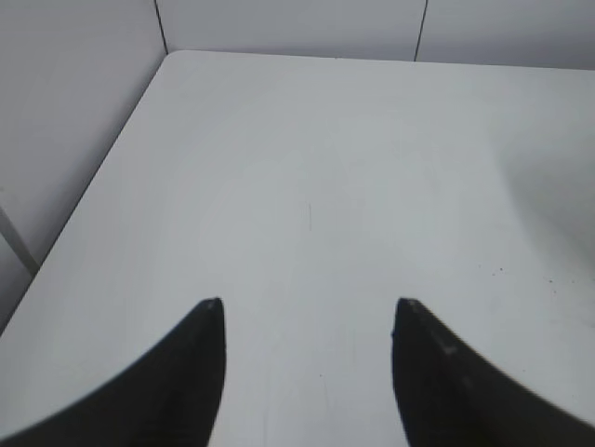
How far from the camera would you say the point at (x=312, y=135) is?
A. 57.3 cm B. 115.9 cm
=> A
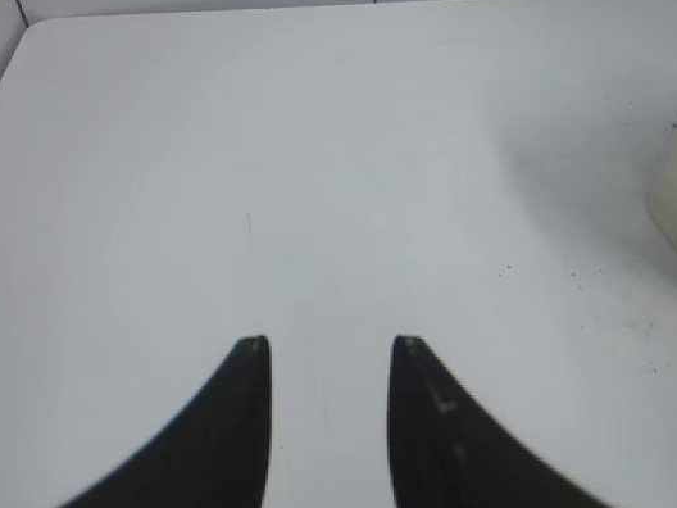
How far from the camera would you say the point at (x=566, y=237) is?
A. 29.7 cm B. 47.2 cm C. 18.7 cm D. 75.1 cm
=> B
